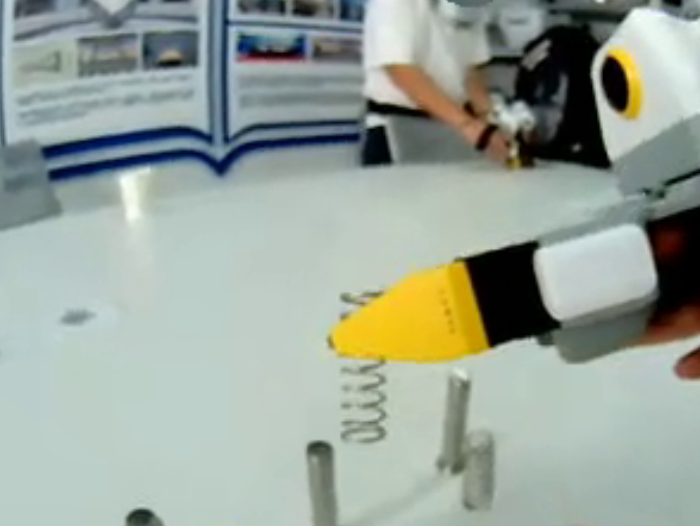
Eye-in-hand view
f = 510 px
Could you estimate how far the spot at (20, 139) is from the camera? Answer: 172.5 cm.
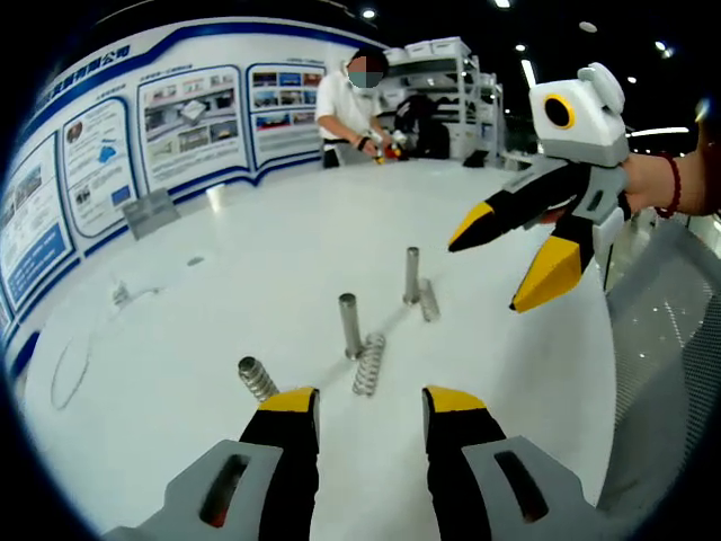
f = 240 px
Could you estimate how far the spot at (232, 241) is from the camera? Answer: 42.5 cm.
